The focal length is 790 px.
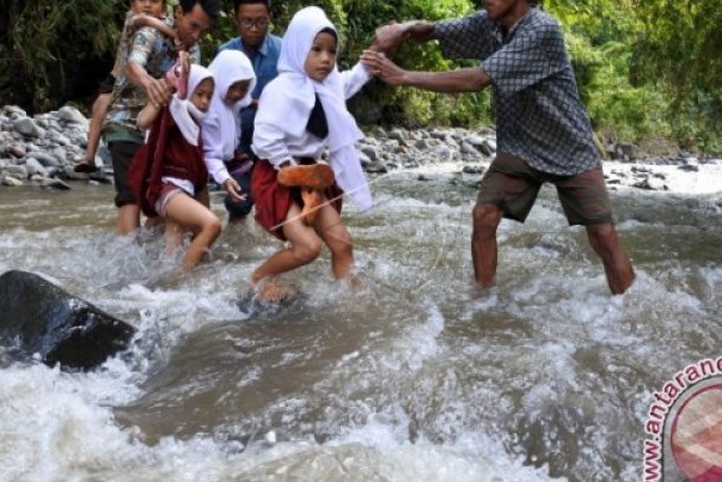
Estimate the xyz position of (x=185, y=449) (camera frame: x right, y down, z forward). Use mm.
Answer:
(-566, 672, 2580)

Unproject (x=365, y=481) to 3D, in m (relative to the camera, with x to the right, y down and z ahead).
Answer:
(0.01, 0.72, 2.38)

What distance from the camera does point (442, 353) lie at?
336 cm

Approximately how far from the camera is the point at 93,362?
320 cm

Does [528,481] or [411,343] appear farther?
[411,343]

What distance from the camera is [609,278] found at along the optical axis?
4.16 meters

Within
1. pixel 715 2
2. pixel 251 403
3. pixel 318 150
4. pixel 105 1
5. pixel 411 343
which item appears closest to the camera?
pixel 251 403

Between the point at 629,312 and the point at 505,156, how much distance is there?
40.3 inches

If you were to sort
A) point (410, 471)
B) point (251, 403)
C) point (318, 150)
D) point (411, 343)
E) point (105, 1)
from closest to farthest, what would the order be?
point (410, 471) < point (251, 403) < point (411, 343) < point (318, 150) < point (105, 1)

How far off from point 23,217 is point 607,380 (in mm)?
5008

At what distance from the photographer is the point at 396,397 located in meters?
2.94

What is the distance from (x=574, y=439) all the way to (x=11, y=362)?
2144 mm

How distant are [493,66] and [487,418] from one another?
5.77 feet

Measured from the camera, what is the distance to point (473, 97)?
717 inches

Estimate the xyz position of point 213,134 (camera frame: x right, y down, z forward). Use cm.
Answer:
(-85, -61, 457)

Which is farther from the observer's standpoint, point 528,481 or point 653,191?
point 653,191

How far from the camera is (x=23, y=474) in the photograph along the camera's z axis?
2.36 meters

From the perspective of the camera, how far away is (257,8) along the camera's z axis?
478cm

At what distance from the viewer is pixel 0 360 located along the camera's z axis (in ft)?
10.3

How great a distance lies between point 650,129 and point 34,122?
17.1 meters

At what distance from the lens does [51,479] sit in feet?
7.72

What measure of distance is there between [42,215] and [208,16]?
109 inches
